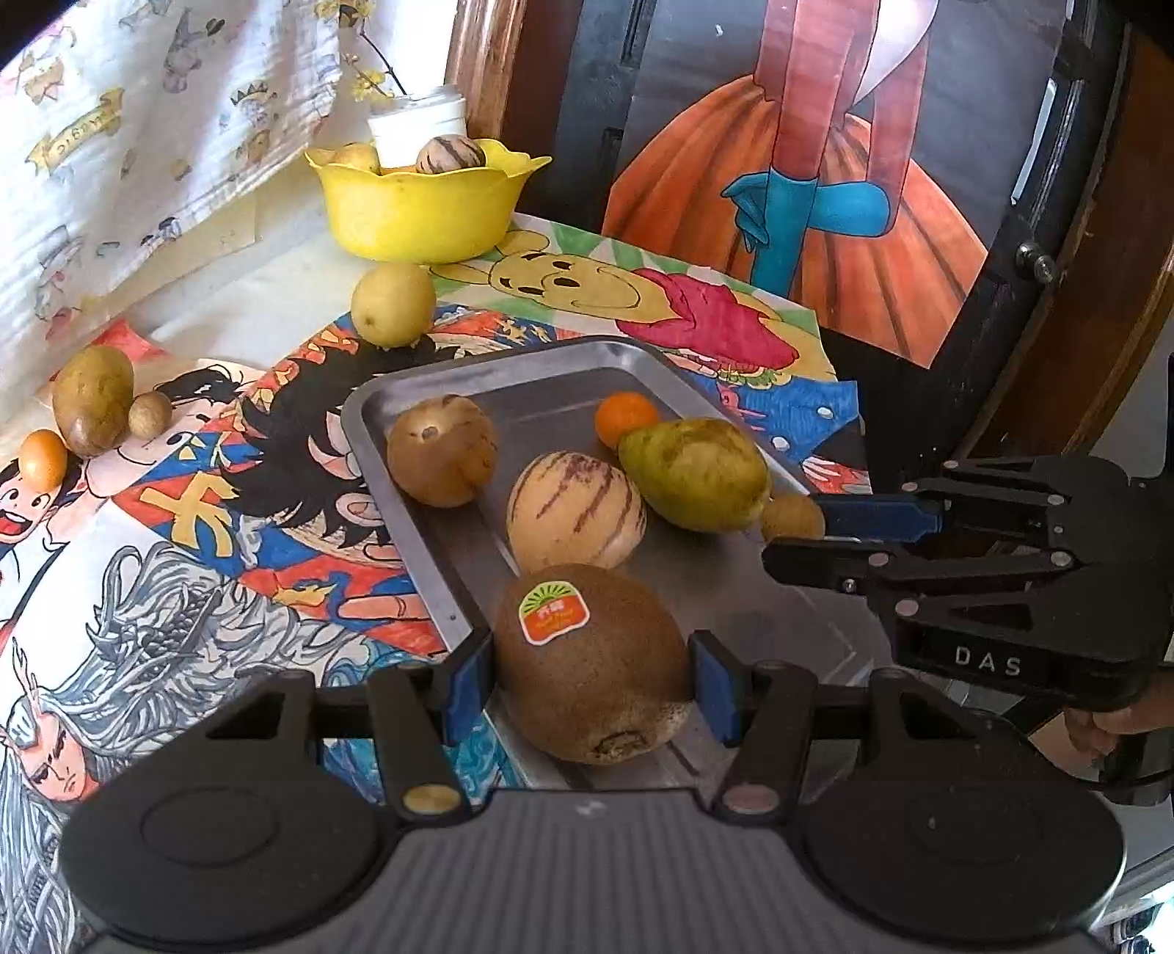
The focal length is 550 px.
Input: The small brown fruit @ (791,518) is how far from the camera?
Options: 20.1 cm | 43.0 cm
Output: 20.1 cm
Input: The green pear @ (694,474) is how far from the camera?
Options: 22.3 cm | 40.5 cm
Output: 22.3 cm
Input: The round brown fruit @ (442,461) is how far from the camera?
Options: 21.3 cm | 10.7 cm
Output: 21.3 cm
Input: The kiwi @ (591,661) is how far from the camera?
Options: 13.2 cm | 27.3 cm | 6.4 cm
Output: 13.2 cm
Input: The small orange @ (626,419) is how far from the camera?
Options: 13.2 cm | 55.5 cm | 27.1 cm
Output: 27.1 cm
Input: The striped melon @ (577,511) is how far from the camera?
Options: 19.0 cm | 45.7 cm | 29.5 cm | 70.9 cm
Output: 19.0 cm
